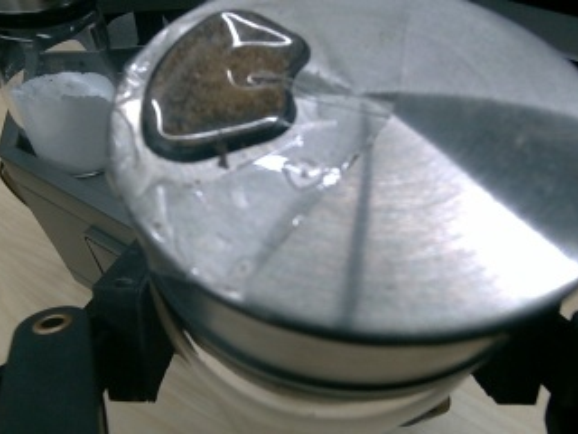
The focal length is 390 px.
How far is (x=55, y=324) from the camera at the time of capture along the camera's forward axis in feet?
0.215

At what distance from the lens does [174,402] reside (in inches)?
10.23

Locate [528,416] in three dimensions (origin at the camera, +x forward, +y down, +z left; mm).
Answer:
(274, 137, -164)

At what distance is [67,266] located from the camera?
0.909 feet

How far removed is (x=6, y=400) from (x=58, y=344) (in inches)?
0.42

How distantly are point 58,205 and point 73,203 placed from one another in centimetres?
1.7

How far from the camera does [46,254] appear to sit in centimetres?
31.1

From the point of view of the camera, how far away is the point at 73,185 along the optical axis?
7.92 inches

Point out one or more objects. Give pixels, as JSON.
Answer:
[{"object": "white-powder jar", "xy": [56, 109]}, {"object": "lid", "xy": [432, 190]}]

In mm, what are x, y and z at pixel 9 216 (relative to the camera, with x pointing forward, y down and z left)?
(333, -1, 245)

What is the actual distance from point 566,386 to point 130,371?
7.6 centimetres

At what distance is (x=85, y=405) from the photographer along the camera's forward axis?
0.050 metres

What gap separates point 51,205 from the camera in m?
0.219

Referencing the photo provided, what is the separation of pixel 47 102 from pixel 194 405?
0.675 ft

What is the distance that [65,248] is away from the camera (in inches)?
9.98

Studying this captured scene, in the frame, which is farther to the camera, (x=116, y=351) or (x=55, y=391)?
(x=116, y=351)
